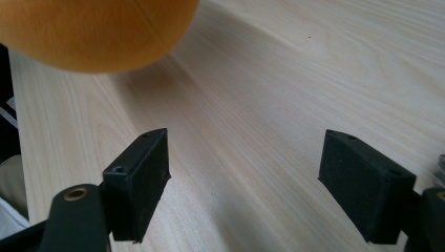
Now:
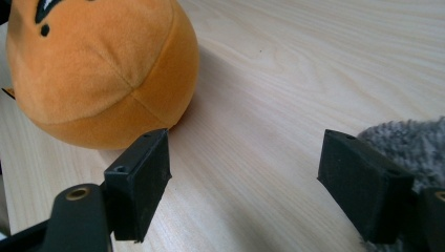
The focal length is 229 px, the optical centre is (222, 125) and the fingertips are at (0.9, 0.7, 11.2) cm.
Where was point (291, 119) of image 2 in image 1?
[350, 120]
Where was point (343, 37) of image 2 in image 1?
[415, 23]
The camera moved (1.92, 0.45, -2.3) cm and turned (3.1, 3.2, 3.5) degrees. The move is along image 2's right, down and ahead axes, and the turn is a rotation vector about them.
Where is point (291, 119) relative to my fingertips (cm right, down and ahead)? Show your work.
Same point in image 1: (350, 120)
Lens distortion: small
With the camera's turn undone = (350, 120) rotated by (-3.1, -3.2, -3.5) degrees = (333, 125)
Shift in x = 333 − 291 = 42 px
Pixels from centre = 333 − 222 = 111 px
Depth = (focal length × move right − pixels from centre × move ahead) ÷ shift = (229 × 1.92 − 111 × (-2.3)) ÷ 42 = (439.68 − (-255.3)) ÷ 42 = 694.98 ÷ 42 = 16.5 cm
Right of the camera = (x − centre x) × depth ÷ focal length = (291 − 222) × 16.5 ÷ 229 = 5.0 cm
Down from the camera = (y − centre y) × depth ÷ focal length = (119 − 125) × 16.5 ÷ 229 = -0.4 cm
Offset = (right, down, depth) − fingertips = (5.0, -0.4, 16.5) − (0.9, 0.7, 11.2) = (4.1, -1.1, 5.3) cm
Would closing now pinch that exact spot? no
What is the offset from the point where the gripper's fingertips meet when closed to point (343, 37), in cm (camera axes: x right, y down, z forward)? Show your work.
Same point in image 1: (415, 23)
Lens distortion: small
With the camera's turn undone = (415, 23) rotated by (-3.1, -3.2, -3.5) degrees = (384, 31)
Shift in x = 384 − 343 = 41 px
Pixels from centre = 384 − 222 = 162 px
Depth = (focal length × move right − pixels from centre × move ahead) ÷ shift = (229 × 1.92 − 162 × (-2.3)) ÷ 41 = (439.68 − (-372.6)) ÷ 41 = 812.28 ÷ 41 = 19.8 cm
Right of the camera ≈ 10.6 cm
Down from the camera ≈ -7.7 cm
Offset = (right, down, depth) − fingertips = (10.6, -7.7, 19.8) − (0.9, 0.7, 11.2) = (9.7, -8.4, 8.6) cm
Would closing now pinch that exact spot? no
